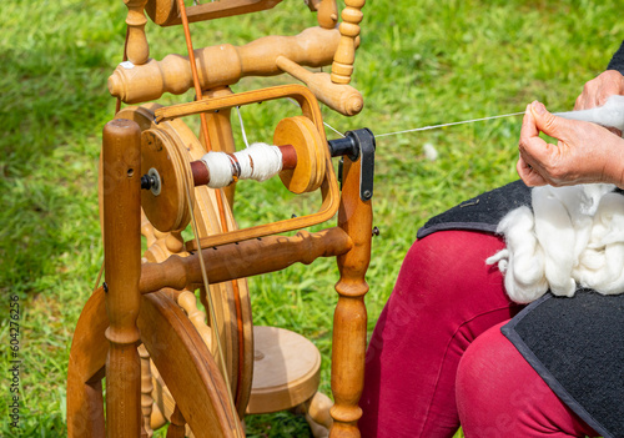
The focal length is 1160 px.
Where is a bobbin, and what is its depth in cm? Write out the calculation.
Position in the image: (192, 174)
Edge pixels: (141, 185), (322, 149)
Span in the image = √((322 − 141)² + (185 − 149)²) = 185 px
Actual span ≈ 14.8 cm
Distance from the camera = focal length × actual span ÷ span in the image = 1160 × 14.8 ÷ 185 = 92.8 cm
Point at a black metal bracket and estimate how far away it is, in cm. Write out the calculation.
Position in the image: (358, 151)
Edge pixels: (350, 131), (372, 196)
Span in the image = √((372 − 350)² + (196 − 131)²) = 69 px
Actual span ≈ 5.9 cm
Distance from the camera = focal length × actual span ÷ span in the image = 1160 × 5.9 ÷ 69 = 99.2 cm
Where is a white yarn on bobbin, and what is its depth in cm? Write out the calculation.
Position in the image: (247, 164)
Edge pixels: (209, 170), (281, 157)
Span in the image = √((281 − 209)² + (170 − 157)²) = 73 px
Actual span ≈ 6.0 cm
Distance from the camera = focal length × actual span ÷ span in the image = 1160 × 6.0 ÷ 73 = 95.3 cm
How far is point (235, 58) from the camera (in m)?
1.128
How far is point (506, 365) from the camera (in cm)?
101.2
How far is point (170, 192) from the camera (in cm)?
90.8
